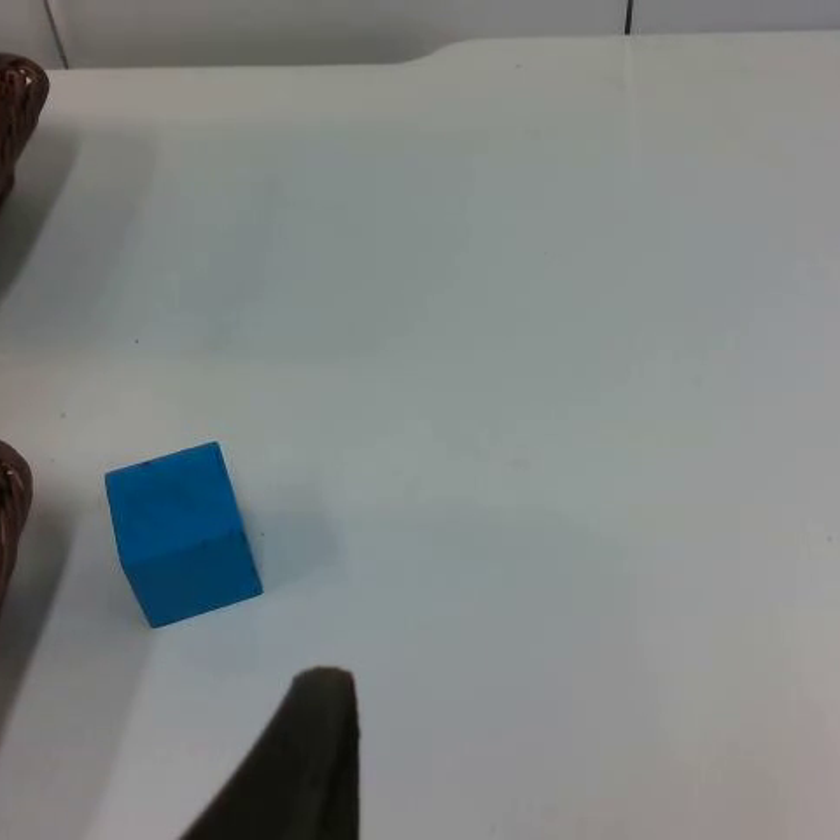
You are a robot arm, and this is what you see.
(1) width of the blue cube? Answer in cm. Format: JSON
Solution: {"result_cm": 5.0}
(2) What's the camera depth reading for the blue cube? Answer in cm. Format: JSON
Solution: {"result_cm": 41.7}
